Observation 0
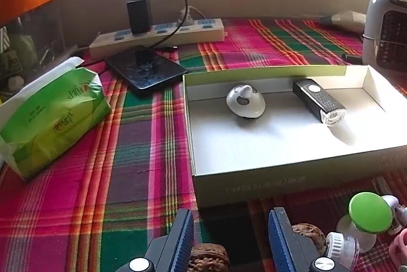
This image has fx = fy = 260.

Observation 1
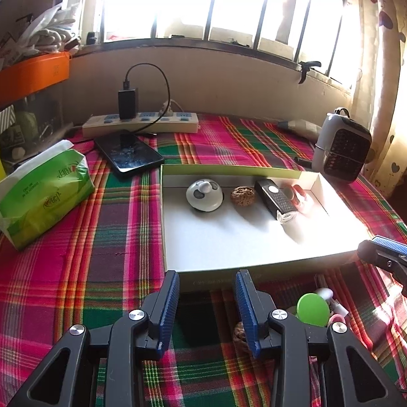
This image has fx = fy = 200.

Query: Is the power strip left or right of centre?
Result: left
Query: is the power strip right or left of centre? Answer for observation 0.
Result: left
